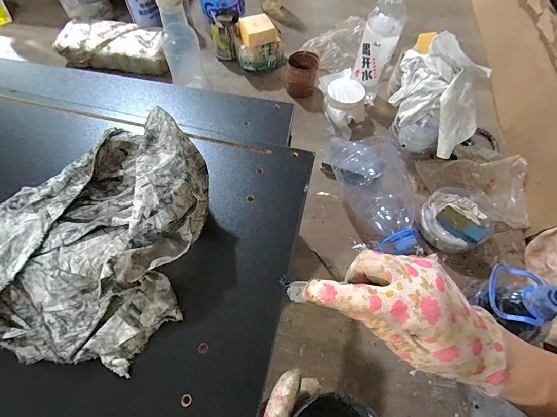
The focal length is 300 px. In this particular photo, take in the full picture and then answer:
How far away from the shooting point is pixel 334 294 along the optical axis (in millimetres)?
216

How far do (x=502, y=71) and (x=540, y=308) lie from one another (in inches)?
22.48

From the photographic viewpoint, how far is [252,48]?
64.1 centimetres

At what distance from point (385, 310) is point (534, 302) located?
0.869 feet

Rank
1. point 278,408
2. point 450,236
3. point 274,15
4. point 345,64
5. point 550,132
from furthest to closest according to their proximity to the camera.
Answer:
1. point 274,15
2. point 345,64
3. point 550,132
4. point 450,236
5. point 278,408

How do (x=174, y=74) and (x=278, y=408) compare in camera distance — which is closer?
(x=278, y=408)

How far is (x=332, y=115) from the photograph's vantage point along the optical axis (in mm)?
598

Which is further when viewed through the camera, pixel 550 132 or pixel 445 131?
pixel 550 132

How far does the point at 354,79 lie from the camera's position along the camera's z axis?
24.72 inches

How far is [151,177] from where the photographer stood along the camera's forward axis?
0.22 m

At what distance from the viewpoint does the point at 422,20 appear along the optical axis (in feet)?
2.80

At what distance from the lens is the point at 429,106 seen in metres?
0.49

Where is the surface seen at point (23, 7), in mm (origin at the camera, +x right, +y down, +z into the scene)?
(-673, -530, 803)

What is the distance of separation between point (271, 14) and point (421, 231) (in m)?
0.69

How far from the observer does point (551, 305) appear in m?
0.33

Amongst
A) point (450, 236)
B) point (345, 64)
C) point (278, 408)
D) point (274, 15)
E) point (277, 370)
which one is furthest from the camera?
point (274, 15)

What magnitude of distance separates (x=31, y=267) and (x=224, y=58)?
0.63 m

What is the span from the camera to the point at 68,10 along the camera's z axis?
73.0cm

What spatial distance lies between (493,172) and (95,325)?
647 mm

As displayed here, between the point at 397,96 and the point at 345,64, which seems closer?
the point at 397,96

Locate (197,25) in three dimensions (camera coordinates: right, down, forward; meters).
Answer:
(-0.208, -0.468, 0.780)

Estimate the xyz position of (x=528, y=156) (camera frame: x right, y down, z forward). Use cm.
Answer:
(49.2, -10.3, 59.8)

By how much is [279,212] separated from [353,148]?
0.32 metres
